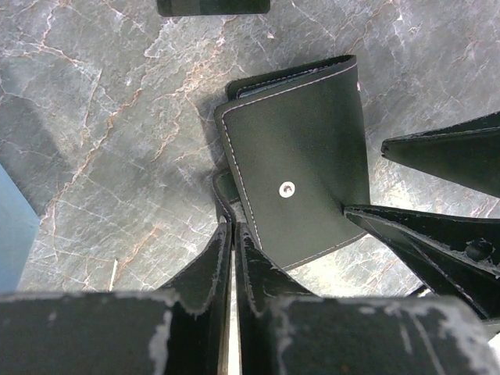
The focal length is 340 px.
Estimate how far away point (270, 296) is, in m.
0.074
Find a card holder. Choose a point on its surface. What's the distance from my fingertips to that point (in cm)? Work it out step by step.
Where the fingertips would meet: pixel (232, 230), depth ≈ 14.9 cm
Card holder: pixel (291, 117), depth ≈ 16.5 cm
Forward = object depth - fingertip depth = 16.5 - 14.9 = 1.6 cm
Right of the fingertips ≈ 2.8 cm
Down from the fingertips ≈ -5.3 cm
Total distance = √(forward² + right² + down²) = √(1.6² + 2.8² + (-5.3)²) = 6.2 cm
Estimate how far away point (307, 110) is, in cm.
16.7
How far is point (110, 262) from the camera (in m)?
0.179
